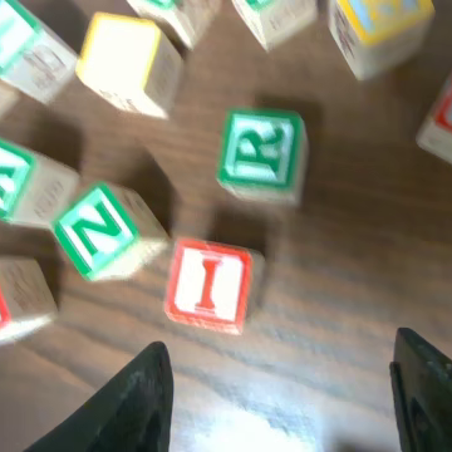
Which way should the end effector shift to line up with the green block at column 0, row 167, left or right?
left
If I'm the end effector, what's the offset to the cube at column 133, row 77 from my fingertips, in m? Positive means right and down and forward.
(-0.057, -0.057, 0.104)
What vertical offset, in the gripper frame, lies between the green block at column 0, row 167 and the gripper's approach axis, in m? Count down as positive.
-0.022
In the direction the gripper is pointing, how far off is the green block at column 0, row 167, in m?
0.093
